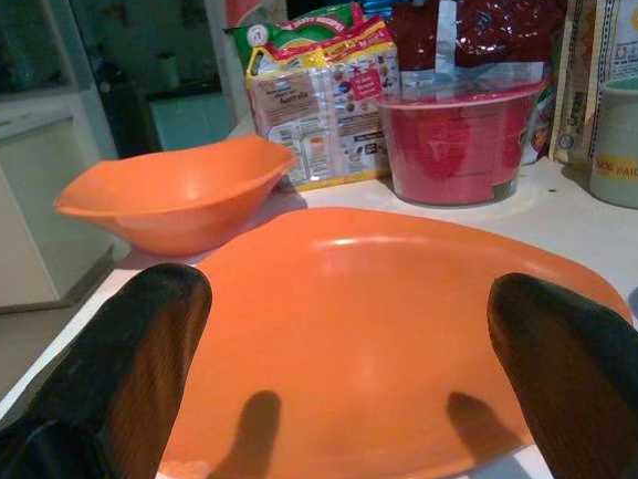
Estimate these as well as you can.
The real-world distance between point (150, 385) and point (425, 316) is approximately 18.4 cm.
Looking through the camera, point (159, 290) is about 8.2 cm away.
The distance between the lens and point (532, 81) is 41.0 cm.
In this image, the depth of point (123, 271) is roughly 34.1 cm.
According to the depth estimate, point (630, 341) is 7.0 cm from the camera.
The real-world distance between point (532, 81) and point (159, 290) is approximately 42.2 cm.
